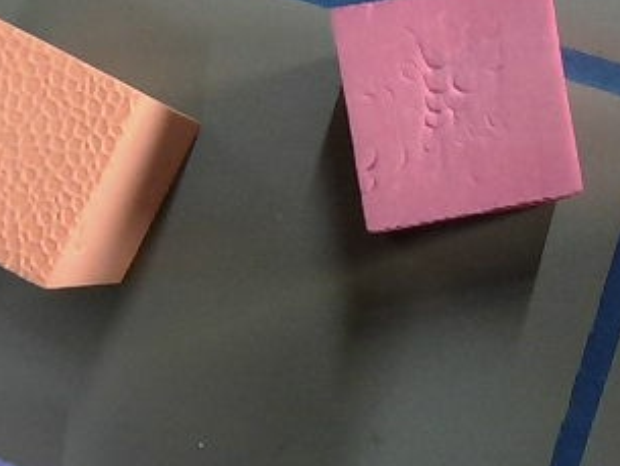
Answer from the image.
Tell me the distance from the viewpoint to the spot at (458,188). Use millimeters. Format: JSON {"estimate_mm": 243}
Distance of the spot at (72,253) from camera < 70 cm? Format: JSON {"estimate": true}
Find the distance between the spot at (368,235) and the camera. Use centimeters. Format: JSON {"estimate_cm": 30.6}
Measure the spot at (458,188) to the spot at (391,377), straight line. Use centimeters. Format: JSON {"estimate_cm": 8.6}
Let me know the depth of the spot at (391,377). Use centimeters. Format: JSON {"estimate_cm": 30.4}
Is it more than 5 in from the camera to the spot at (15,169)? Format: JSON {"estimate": true}
